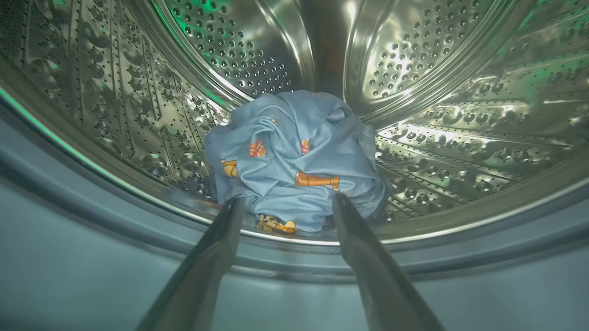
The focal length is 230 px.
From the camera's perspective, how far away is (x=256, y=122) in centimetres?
16.9

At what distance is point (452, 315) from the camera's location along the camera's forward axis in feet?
0.40

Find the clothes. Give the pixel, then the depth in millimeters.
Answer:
(294, 156), 177 millimeters

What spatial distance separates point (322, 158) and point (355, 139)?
0.154ft

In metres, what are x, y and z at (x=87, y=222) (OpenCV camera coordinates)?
(-0.109, 0.032, 0.115)

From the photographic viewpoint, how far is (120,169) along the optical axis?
14.2cm

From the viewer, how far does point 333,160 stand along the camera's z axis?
186 millimetres

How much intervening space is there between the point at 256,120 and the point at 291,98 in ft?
0.12

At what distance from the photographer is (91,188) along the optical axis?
12.4 cm

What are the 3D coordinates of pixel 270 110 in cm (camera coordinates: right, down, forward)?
(-1.8, -3.9, 17.2)

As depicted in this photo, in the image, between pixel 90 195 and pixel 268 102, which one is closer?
pixel 90 195

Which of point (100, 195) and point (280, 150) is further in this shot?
point (280, 150)

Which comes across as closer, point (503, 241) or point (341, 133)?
point (503, 241)

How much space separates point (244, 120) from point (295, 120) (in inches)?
1.58

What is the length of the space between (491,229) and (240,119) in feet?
0.62

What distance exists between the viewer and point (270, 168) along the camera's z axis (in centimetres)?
18.5

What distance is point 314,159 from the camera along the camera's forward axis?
18.0 cm

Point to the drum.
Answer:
(460,138)

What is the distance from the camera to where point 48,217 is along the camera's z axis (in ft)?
0.33
